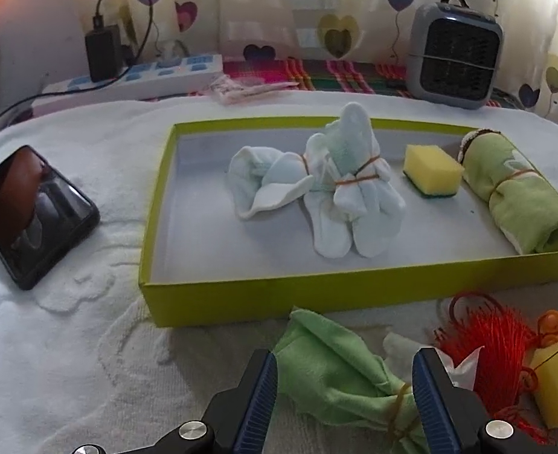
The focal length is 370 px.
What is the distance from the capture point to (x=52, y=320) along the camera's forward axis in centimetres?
18.1

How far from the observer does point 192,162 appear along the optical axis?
27.6 cm

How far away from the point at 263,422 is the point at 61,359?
0.13 metres

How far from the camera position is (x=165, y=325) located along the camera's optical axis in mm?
175

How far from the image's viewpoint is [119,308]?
18.8 cm

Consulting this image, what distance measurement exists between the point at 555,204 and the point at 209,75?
379 mm

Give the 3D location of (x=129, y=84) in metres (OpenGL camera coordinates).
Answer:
(-0.182, 0.170, -0.397)

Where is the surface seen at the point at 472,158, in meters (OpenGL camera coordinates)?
(0.143, 0.054, -0.250)

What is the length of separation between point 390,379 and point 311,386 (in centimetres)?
3.0

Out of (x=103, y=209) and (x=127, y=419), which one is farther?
(x=103, y=209)

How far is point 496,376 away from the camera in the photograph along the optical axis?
13.9cm

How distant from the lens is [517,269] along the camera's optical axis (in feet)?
0.59

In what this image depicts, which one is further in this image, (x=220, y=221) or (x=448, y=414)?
(x=220, y=221)

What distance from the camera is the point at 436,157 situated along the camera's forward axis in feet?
0.80

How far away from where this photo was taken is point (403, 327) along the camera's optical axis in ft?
0.59

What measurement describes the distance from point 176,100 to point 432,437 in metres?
0.39

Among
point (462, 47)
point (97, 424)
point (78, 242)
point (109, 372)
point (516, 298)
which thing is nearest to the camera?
point (97, 424)

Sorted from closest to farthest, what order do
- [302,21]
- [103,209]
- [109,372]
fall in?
[109,372] → [103,209] → [302,21]

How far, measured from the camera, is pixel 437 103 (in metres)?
0.42

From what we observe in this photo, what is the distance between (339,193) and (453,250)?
8.5 centimetres

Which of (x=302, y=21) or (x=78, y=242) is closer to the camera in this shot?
(x=78, y=242)

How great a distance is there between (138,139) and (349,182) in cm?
20.5

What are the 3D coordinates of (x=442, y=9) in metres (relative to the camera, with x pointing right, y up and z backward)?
(0.178, 0.263, -0.356)
